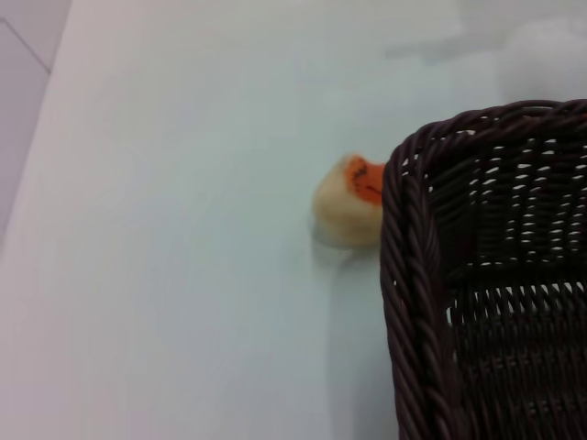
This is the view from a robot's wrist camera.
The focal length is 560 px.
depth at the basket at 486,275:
13.4 inches.
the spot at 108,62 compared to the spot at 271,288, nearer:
The spot at 271,288.
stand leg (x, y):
No stand leg in this image.
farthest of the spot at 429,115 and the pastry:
The spot at 429,115.
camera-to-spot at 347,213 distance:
14.4 inches.
